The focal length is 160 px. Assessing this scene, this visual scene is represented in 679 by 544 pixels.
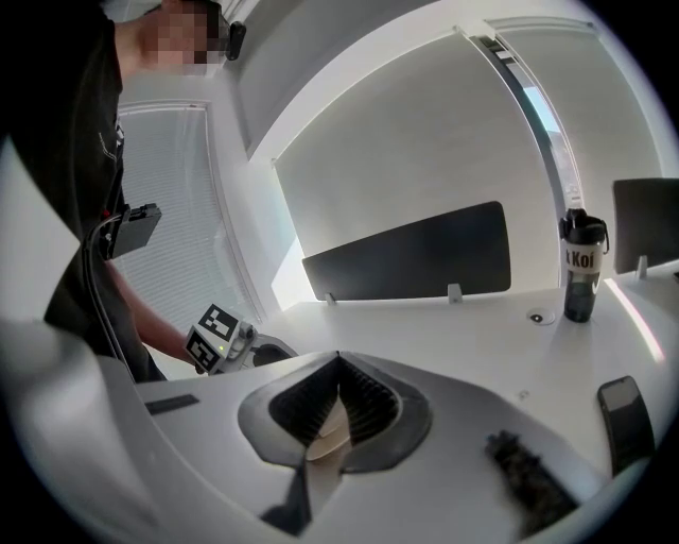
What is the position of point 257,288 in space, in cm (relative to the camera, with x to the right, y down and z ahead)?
(-47.7, 10.1, 84.1)

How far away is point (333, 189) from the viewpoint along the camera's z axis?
74.7cm

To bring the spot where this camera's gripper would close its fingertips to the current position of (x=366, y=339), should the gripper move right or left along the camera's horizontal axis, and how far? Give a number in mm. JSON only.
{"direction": "right", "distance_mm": 76}

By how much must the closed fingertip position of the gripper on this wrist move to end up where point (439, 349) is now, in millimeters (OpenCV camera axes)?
(212, 111, 177)

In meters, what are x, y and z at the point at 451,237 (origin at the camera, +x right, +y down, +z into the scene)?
(0.286, -0.086, 0.364)

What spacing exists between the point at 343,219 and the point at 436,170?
46.1cm

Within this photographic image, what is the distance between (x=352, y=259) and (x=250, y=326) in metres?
0.42

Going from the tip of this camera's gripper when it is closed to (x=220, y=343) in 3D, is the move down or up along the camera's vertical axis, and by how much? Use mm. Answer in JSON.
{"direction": "down", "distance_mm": 47}

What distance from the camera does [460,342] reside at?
27.1 centimetres

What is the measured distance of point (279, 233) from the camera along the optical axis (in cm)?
97.7

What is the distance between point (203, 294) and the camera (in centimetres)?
64.9

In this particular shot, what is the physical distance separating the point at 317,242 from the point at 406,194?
21.68 inches

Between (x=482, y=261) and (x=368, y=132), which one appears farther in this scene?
(x=368, y=132)

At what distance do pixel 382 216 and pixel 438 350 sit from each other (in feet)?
1.77

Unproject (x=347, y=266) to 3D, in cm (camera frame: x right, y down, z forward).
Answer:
(2.3, -1.7, 61.7)

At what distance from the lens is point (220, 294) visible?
70.7 centimetres

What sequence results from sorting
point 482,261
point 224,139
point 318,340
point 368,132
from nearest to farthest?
point 482,261 → point 318,340 → point 368,132 → point 224,139

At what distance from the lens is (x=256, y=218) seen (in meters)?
0.88

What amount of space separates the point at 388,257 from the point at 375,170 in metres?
0.39

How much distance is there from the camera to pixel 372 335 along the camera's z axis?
1.385ft

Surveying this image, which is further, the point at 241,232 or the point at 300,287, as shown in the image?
the point at 300,287

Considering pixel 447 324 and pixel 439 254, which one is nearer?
pixel 447 324

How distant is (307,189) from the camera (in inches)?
33.31

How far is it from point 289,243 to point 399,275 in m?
0.77

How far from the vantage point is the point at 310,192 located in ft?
2.76

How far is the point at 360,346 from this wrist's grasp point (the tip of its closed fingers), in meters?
0.33

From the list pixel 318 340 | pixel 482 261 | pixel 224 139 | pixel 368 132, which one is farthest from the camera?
pixel 224 139
